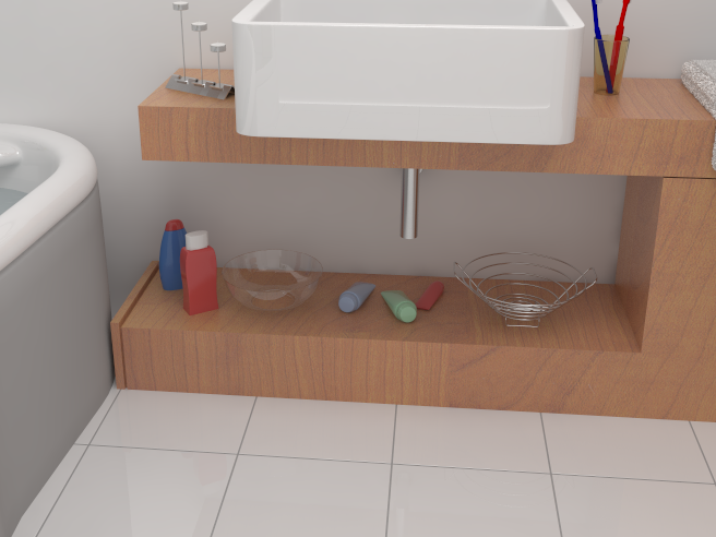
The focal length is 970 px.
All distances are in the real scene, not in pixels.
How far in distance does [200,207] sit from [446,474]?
96 centimetres

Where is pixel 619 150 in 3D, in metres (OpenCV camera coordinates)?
(0.54, -0.24, 2.00)

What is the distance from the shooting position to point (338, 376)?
228cm

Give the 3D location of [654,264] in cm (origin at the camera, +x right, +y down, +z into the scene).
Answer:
(64, -1, 210)

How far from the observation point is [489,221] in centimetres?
247

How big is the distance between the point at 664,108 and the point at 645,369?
0.59m

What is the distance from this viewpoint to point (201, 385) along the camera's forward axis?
232cm

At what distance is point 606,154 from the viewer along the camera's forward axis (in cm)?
201

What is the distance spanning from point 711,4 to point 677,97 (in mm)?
267

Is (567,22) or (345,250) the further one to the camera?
(345,250)

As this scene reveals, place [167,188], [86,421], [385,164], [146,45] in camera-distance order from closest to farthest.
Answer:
1. [385,164]
2. [86,421]
3. [146,45]
4. [167,188]

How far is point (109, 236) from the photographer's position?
101 inches

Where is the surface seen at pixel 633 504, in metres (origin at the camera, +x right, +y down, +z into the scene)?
(0.55, 0.47, 1.98)

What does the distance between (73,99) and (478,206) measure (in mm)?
1065

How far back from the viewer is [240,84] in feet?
5.97

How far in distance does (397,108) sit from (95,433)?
101cm

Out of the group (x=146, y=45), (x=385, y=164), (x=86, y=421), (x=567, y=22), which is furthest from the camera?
(x=146, y=45)

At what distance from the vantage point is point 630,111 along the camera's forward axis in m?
2.02

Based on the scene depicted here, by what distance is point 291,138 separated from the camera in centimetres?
204

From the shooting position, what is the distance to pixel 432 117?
71.2 inches

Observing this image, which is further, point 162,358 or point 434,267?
point 434,267

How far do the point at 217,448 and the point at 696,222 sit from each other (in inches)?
44.6

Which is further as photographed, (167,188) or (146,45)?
(167,188)
